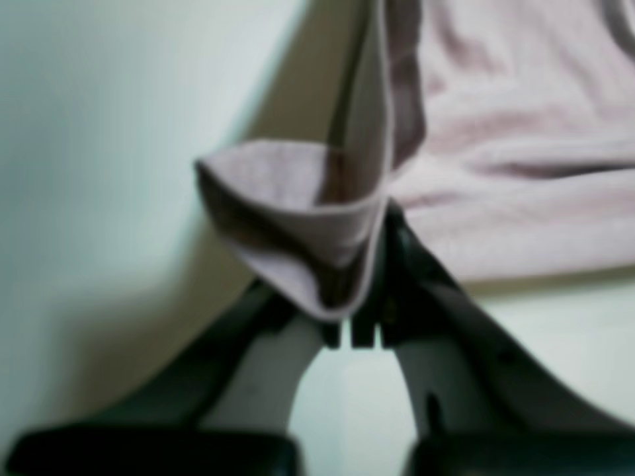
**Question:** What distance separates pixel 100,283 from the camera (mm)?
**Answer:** Approx. 127 mm

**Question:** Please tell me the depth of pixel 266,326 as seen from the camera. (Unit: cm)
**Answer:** Approx. 7.4 cm

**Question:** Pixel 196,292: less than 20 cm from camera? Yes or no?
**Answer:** Yes

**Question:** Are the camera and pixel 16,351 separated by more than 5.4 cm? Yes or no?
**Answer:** Yes

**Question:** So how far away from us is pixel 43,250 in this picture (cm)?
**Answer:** Approx. 12.3 cm

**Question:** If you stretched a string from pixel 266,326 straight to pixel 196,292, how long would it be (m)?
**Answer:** Approx. 0.069 m

